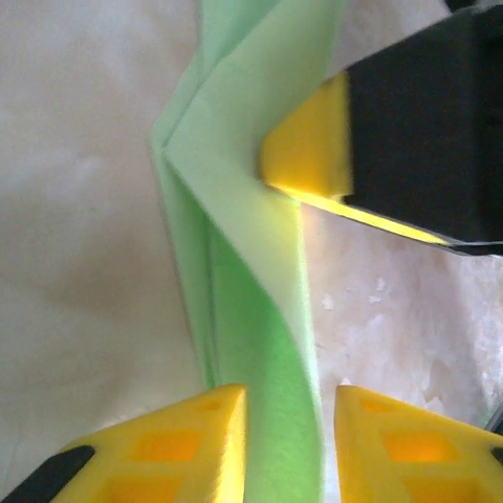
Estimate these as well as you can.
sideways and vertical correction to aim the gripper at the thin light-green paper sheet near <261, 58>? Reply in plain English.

Go 1.1 cm to the left and 7.1 cm up.

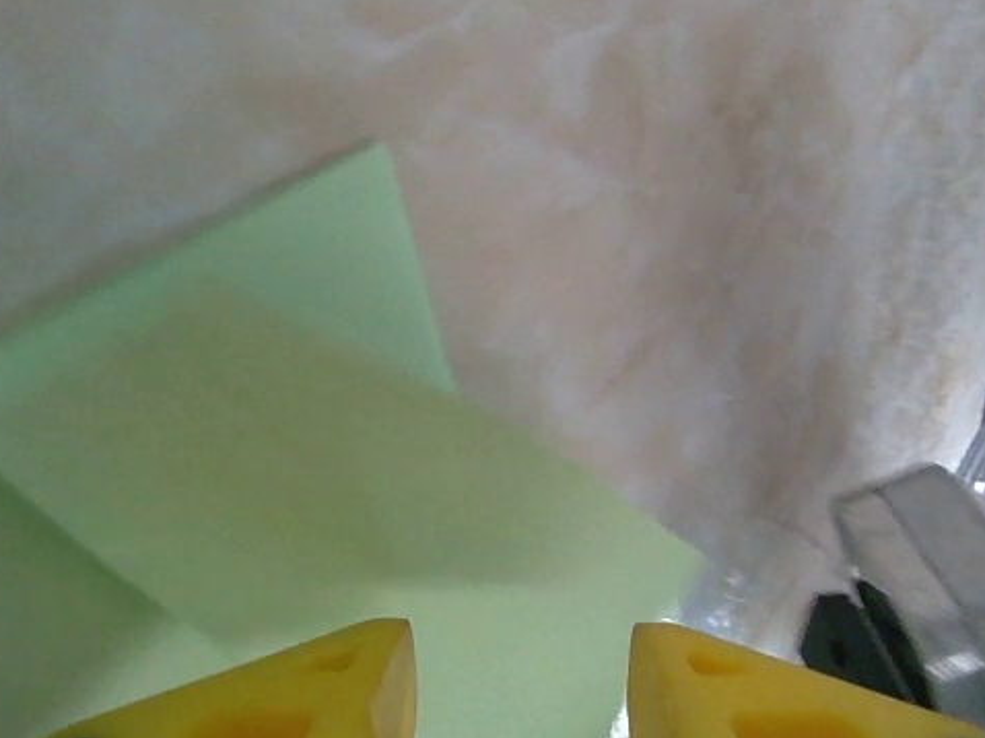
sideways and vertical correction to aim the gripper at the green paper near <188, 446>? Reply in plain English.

Go 3.8 cm to the left and 2.3 cm up.

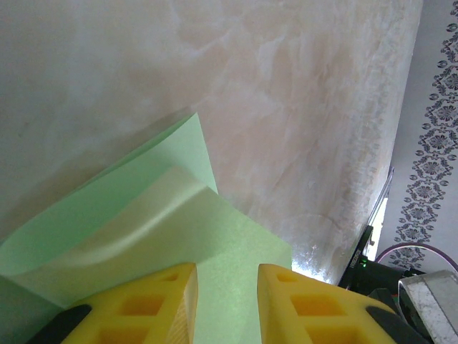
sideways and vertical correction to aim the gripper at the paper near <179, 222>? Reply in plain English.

Go 1.4 cm to the left and 2.1 cm up.

